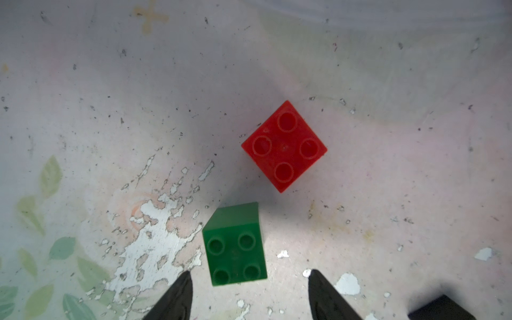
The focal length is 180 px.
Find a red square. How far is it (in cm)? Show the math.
Position in the image: (283, 147)
Edges: (260, 168), (307, 125)
Size in pixels = sqrt((307 - 260)^2 + (168 - 125)^2) = 64 px
Actual size ≈ 3.1 cm
Distance = focal length * actual size / size in pixels = 180 * 3.1 / 64 = 8.7 cm
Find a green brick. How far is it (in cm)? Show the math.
Position in the image: (232, 234)
Edges: (206, 248), (261, 240)
Size in pixels = sqrt((261 - 206)^2 + (248 - 240)^2) = 56 px
Actual size ≈ 3.0 cm
Distance = focal length * actual size / size in pixels = 180 * 3.0 / 56 = 9.6 cm
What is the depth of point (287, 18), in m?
0.12
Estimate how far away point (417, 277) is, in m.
0.13
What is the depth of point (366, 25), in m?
0.12
